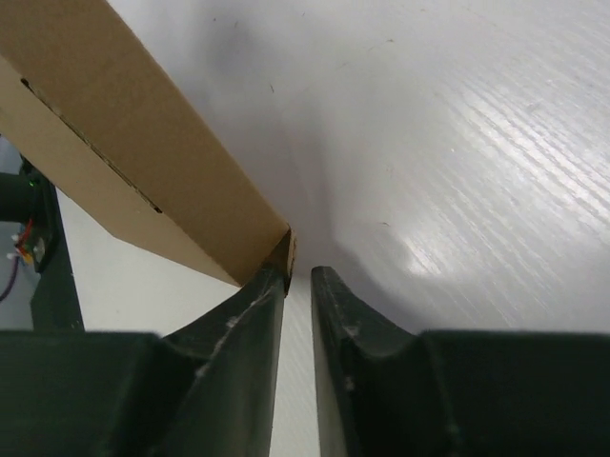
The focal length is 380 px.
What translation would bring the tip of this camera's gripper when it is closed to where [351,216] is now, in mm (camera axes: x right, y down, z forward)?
(24, -23, 20)

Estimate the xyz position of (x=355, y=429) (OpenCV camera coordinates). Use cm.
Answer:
(0.8, 3.0, 5.4)

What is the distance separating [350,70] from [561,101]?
9.0 cm

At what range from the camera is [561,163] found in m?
0.118

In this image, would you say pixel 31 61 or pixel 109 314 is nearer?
pixel 31 61

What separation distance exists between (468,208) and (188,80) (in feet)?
0.736

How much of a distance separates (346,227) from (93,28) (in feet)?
0.383

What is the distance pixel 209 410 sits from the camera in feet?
0.158

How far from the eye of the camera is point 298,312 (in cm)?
18.4

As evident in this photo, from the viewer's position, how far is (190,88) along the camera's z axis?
0.889 feet

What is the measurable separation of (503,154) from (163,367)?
5.22 inches

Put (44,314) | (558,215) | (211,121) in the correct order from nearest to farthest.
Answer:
1. (558,215)
2. (211,121)
3. (44,314)

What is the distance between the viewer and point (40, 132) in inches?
5.81

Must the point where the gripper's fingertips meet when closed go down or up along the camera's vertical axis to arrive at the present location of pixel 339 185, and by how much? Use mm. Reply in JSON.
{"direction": "up", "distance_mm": 37}

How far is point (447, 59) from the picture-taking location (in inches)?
5.75

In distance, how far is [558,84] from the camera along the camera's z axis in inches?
4.75

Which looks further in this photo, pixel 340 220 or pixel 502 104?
pixel 340 220

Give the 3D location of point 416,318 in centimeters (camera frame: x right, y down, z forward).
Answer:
(4.4, 3.6, 14.4)

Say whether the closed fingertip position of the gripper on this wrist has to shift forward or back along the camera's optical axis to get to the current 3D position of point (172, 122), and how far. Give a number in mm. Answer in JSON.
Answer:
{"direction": "back", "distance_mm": 28}

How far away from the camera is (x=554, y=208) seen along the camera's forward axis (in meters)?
0.118

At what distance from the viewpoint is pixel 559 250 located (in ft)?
0.381

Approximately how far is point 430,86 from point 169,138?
103 millimetres

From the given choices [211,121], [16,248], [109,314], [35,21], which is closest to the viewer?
[35,21]

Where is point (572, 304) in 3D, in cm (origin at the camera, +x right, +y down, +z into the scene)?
(8.2, 2.4, 11.3)

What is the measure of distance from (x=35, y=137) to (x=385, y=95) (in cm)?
15.5

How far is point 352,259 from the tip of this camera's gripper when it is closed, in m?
0.030

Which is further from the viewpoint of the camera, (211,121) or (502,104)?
(211,121)
